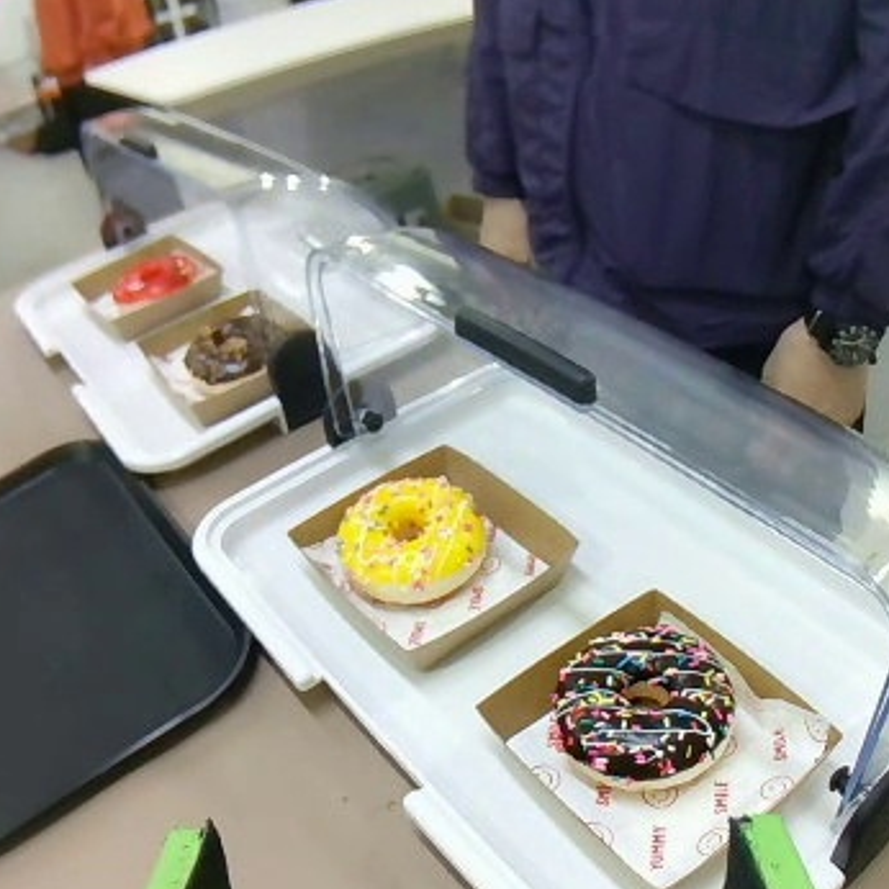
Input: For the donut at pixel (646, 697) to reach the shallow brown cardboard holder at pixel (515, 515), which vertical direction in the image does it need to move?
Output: Up.
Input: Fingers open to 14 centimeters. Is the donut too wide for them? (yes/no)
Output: No.
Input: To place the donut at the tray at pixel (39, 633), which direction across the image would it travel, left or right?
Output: Left.
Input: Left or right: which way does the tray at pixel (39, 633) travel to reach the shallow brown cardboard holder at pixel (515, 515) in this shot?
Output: Right.
